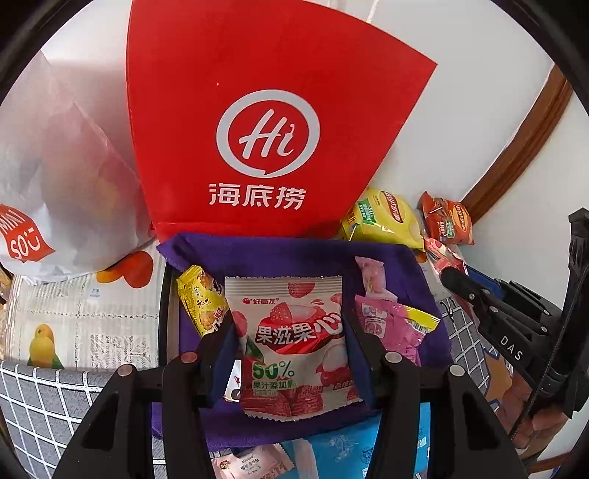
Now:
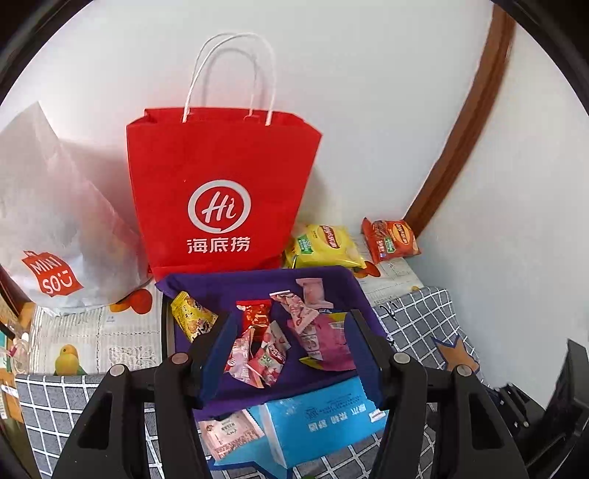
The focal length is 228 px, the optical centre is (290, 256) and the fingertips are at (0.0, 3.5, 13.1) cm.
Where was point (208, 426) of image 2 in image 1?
[222, 462]
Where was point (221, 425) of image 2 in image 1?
[241, 463]
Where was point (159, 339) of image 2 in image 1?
[157, 328]
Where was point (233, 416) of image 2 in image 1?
[258, 450]
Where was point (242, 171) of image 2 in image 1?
[313, 84]
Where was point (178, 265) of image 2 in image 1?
[192, 221]
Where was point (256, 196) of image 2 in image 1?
[329, 126]
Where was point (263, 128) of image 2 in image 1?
[355, 24]
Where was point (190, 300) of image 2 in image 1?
[206, 280]
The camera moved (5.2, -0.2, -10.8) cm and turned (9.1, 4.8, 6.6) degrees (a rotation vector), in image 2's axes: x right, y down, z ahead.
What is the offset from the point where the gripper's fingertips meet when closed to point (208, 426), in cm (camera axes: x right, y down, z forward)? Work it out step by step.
Same point in image 1: (222, 462)
Lens distortion: too large to triangulate
Depth by eye ≈ 19.5 cm
Right of the camera ≈ -9.6 cm
Down from the camera ≈ 19.6 cm
From the fingertips = (right, down, depth) - fingertips = (-9.6, 19.6, 19.5) - (0.0, 3.5, 13.1) = (-9.6, 16.1, 6.4) cm
Between the fingers? no
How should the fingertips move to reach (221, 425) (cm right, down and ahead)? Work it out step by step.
Same point in image 1: (241, 463)
Lens distortion: too large to triangulate
Depth by eye ≈ 20.3 cm
Right of the camera ≈ -8.1 cm
Down from the camera ≈ 19.9 cm
From the fingertips = (right, down, depth) - fingertips = (-8.1, 19.9, 20.3) - (0.0, 3.5, 13.1) = (-8.1, 16.4, 7.2) cm
Between the fingers? no
